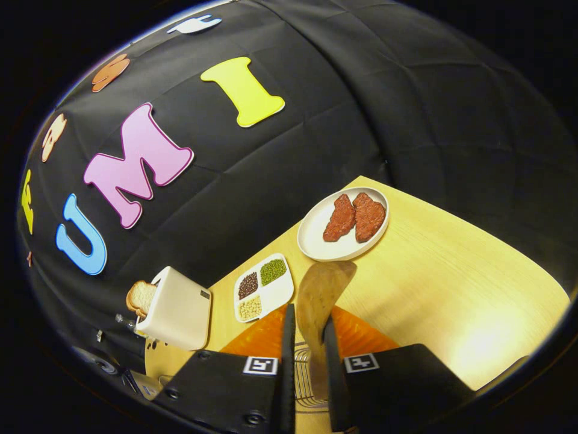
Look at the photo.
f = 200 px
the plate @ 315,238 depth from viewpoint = 41 cm
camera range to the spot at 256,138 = 54 cm
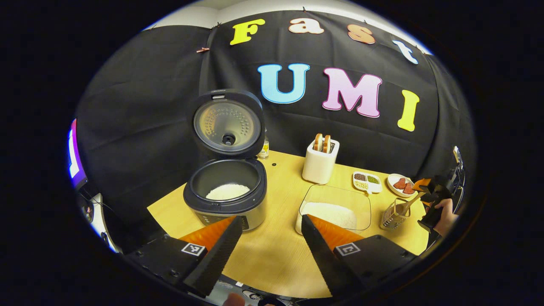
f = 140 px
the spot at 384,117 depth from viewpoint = 56 cm
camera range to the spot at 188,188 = 30 cm
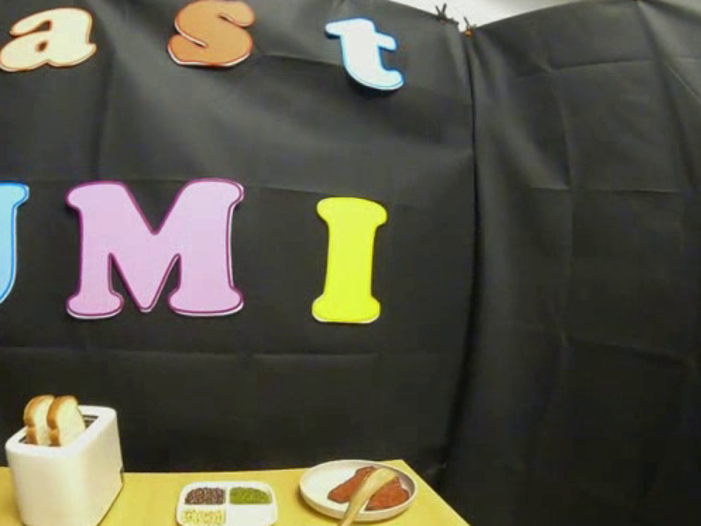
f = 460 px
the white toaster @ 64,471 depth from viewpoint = 45 cm
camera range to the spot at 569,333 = 98 cm
